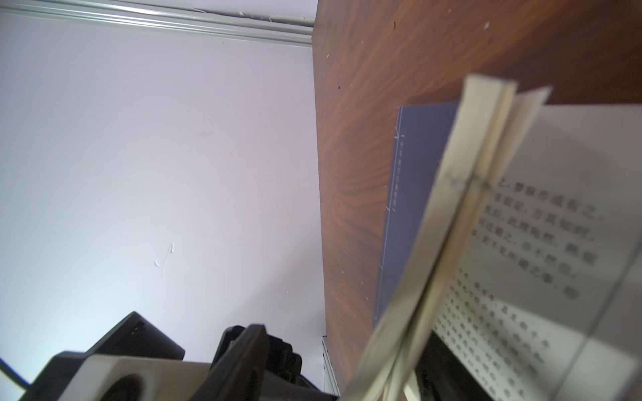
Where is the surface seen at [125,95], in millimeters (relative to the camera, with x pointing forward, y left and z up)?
(492, 438, 218)

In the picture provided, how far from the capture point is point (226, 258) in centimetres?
54.3

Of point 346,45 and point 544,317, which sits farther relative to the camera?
point 346,45

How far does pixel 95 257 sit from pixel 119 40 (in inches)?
17.43

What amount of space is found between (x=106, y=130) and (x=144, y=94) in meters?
0.108

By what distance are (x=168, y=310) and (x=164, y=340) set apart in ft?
1.583

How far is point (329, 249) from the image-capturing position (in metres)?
0.445

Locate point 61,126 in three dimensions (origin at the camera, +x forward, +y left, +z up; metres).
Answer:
(0.472, 0.555, 0.146)

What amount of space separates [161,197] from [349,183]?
0.460 metres

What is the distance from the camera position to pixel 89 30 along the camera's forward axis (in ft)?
1.561

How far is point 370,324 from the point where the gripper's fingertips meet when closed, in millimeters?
167

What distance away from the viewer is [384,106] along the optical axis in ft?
0.623

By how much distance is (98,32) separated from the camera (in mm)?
479

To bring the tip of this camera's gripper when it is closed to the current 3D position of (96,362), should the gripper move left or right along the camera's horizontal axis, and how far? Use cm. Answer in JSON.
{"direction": "left", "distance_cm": 12.4}

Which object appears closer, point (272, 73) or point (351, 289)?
point (351, 289)

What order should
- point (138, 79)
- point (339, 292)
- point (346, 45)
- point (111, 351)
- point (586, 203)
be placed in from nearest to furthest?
point (586, 203)
point (111, 351)
point (346, 45)
point (339, 292)
point (138, 79)

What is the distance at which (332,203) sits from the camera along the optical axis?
0.403m

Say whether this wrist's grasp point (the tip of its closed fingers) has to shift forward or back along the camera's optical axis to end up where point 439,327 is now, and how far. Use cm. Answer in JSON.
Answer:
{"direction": "forward", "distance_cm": 3.3}

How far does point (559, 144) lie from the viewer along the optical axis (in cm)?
7.2

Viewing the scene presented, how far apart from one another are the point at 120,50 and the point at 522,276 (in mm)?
737

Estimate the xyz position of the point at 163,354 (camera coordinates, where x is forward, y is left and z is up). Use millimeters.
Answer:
(144, 105, -92)

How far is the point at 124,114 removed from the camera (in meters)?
0.493

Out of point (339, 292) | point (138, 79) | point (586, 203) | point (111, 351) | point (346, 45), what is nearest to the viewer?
point (586, 203)

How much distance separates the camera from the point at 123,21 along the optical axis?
48.4 centimetres

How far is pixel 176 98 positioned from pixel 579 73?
2.087ft

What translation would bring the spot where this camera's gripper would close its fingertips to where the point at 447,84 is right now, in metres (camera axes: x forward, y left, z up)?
(0.025, -0.060, 0.109)

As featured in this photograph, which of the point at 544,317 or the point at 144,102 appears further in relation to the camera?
the point at 144,102
